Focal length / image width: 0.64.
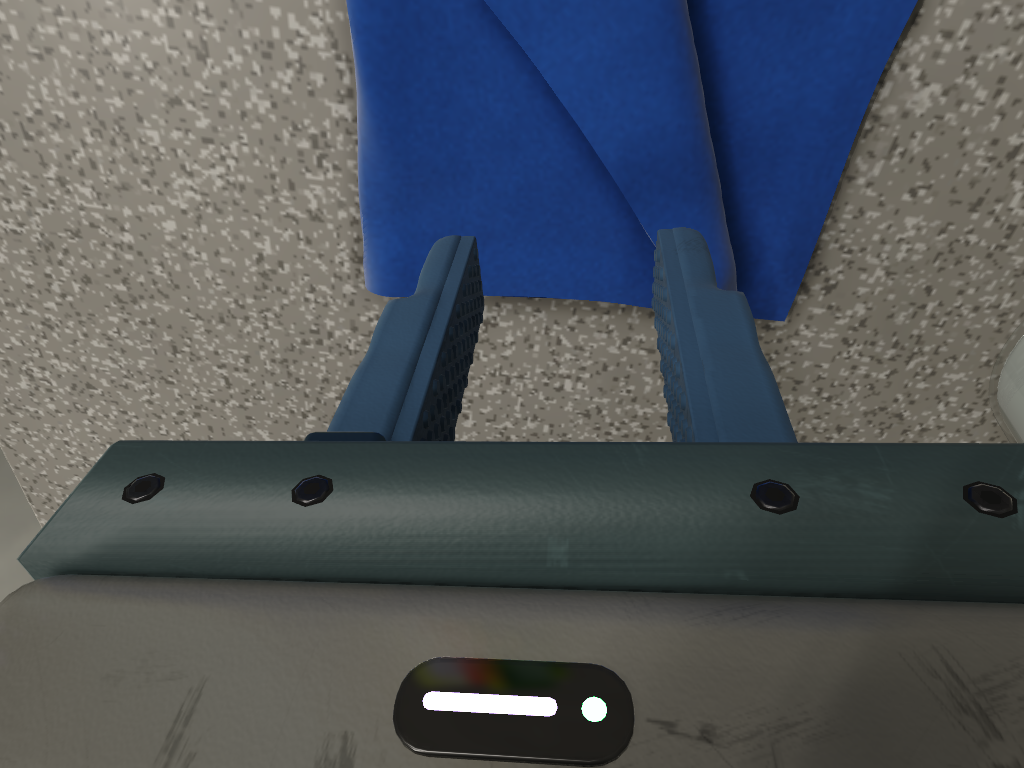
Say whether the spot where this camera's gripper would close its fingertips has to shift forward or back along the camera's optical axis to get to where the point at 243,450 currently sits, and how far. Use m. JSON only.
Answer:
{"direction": "back", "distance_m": 0.079}

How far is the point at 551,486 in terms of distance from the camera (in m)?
0.073

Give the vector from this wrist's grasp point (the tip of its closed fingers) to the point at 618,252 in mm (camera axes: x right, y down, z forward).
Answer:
(25, -20, 78)

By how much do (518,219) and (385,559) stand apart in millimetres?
185

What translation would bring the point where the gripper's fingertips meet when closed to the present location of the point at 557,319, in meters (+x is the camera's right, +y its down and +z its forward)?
(0.005, 0.001, 0.109)

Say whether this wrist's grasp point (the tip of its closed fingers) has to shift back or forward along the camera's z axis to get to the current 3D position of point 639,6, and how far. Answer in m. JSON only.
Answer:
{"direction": "forward", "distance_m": 0.020}

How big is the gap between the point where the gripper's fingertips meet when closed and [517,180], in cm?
7.9

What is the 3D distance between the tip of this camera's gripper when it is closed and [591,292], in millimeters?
89

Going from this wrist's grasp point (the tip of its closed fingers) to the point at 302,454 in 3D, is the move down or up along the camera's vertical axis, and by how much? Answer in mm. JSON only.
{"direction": "down", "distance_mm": 36}

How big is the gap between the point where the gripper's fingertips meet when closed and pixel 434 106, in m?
0.089

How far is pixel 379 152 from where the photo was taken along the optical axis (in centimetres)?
22.2

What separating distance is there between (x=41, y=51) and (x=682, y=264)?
22.8 cm

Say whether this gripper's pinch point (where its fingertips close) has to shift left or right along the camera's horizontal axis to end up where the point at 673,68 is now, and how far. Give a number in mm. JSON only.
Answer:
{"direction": "right", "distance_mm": 33}

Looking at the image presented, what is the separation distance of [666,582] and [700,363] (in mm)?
55

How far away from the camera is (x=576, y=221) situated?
0.234 metres

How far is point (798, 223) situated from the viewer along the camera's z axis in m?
0.232

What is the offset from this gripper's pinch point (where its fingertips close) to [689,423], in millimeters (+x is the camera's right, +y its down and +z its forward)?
(14, 34, -59)

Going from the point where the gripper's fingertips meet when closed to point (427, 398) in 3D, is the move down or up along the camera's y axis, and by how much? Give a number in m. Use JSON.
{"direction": "down", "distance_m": 0.030}

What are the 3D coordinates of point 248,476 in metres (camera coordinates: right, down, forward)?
(-0.031, 0.011, 0.079)

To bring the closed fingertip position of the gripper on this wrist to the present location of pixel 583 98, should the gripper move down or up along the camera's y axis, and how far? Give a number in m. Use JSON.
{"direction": "up", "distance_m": 0.057}
